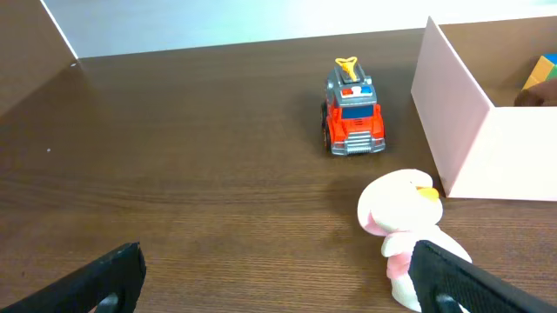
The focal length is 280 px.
Query: Please estimate the fingertips' distance from the coloured cube at (544, 72). (in m) No need to be exact.
Result: 0.40 meters
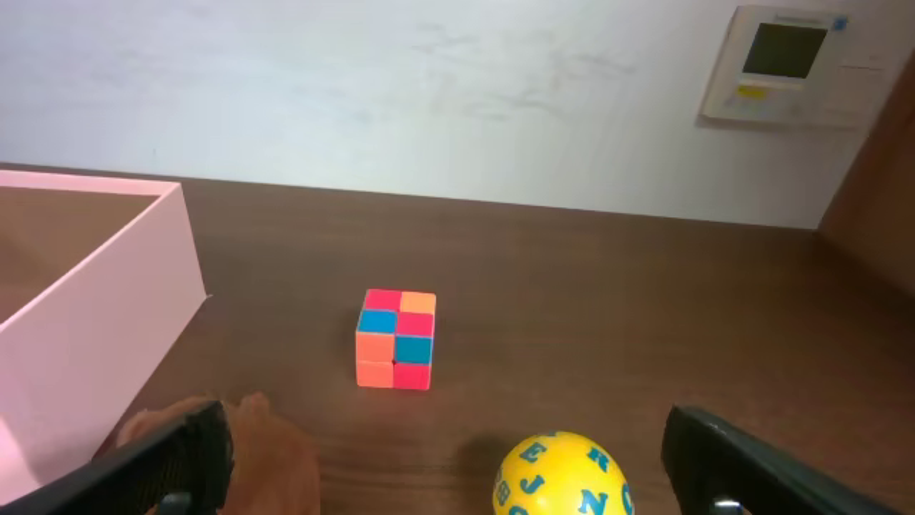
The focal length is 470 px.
Query: Please estimate the fingertips' distance from the colour cube at (395, 331). (in m) No need to be exact.
Result: 0.21 meters
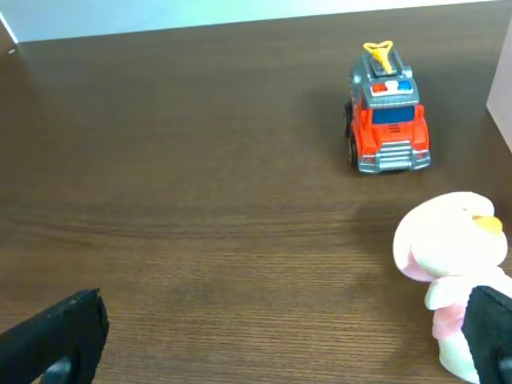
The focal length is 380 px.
Query: Please estimate the fingertips' distance from the white duck toy at (449, 238). (in m) No need to be exact.
Result: 0.15 meters
